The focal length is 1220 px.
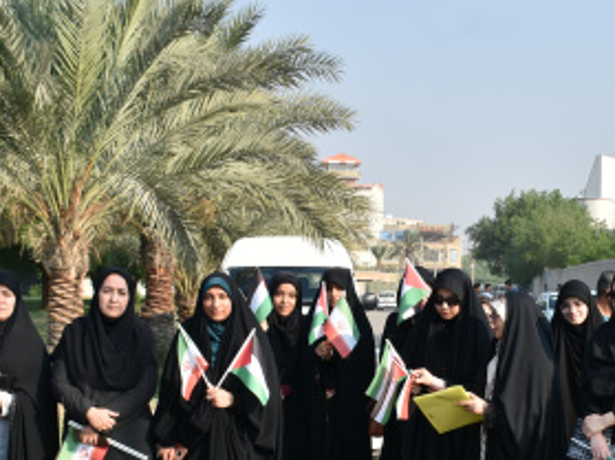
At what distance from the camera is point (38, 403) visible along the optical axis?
20.8ft

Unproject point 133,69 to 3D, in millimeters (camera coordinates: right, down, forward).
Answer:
(-2246, -2079, 16665)

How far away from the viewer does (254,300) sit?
7732mm

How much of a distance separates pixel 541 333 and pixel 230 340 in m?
1.62

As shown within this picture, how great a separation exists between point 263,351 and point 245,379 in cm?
23

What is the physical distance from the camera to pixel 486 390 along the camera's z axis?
20.3 ft

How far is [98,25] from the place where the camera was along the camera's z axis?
631 inches

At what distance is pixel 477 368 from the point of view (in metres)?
6.47

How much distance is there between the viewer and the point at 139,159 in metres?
16.3

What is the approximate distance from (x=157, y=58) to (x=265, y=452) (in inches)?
427

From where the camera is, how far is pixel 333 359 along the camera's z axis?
729 cm

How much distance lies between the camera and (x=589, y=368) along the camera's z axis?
563cm

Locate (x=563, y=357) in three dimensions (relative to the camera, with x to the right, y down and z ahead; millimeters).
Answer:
(1302, 648, 6085)

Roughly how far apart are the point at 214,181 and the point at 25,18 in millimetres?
3168

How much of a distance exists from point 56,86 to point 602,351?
11655 millimetres

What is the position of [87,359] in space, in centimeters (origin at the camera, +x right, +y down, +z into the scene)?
(-112, 67, 637)

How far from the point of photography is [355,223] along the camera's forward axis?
1929 centimetres

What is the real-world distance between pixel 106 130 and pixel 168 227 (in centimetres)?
153
